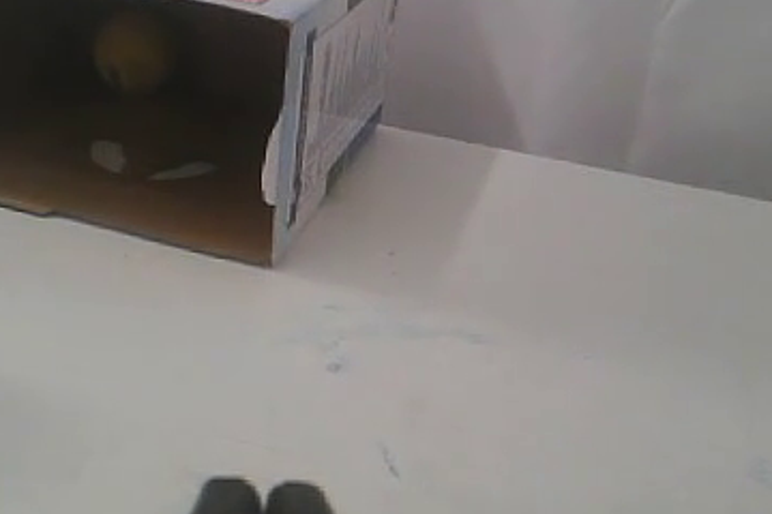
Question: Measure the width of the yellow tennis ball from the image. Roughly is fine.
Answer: About 6 cm.

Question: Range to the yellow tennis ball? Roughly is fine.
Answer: About 73 cm.

